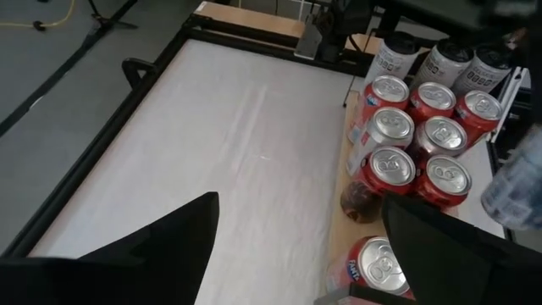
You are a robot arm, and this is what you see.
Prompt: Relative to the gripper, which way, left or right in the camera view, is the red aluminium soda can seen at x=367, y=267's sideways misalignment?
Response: right

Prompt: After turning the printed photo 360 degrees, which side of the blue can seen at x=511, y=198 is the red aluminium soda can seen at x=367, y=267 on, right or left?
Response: left

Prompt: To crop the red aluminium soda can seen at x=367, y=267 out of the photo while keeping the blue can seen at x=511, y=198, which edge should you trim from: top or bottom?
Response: bottom

